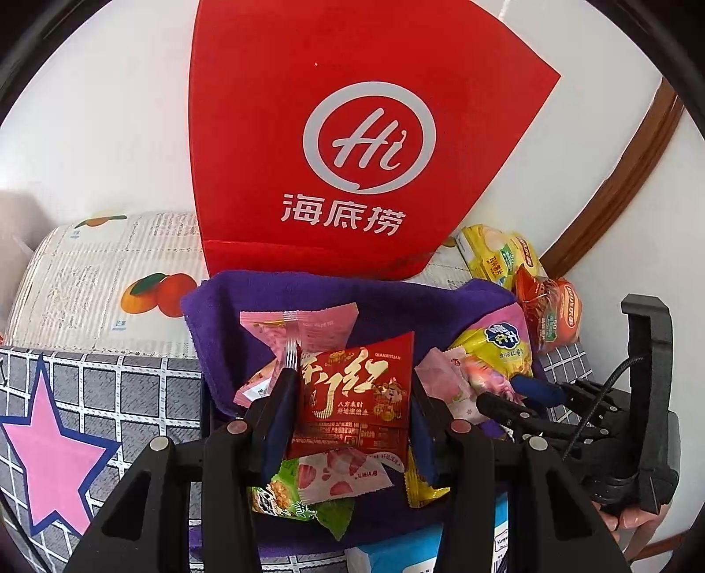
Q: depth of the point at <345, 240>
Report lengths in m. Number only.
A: 0.223
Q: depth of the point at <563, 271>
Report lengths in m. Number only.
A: 0.511
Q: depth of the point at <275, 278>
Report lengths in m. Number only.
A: 0.214
